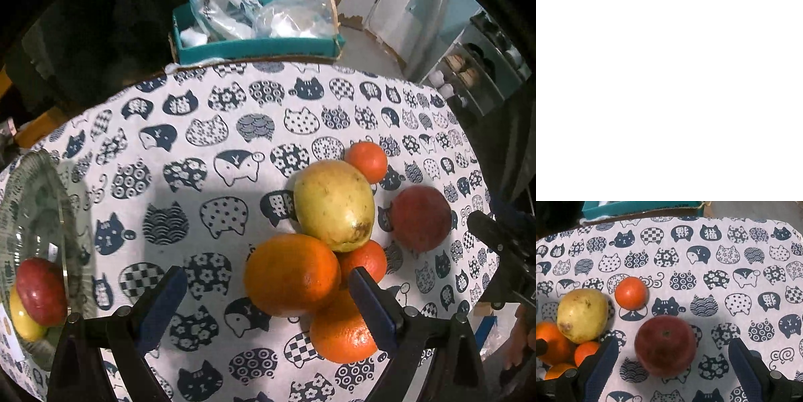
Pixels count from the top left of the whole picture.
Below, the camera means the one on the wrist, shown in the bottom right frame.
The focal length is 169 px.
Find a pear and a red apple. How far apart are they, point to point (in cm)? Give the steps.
Pear: pixel (582, 314), depth ≈ 17.6 cm
Red apple: pixel (665, 344), depth ≈ 15.9 cm
Offset across the image ≈ 10.2 cm
Depth offset = 17.6 - 15.9 = 1.7 cm
Total distance = √(offset across the image² + depth offset²) = √(10.2² + 1.7²) = 10.3 cm
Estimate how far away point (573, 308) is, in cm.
17.4
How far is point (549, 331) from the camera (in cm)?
16.8
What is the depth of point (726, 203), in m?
0.949
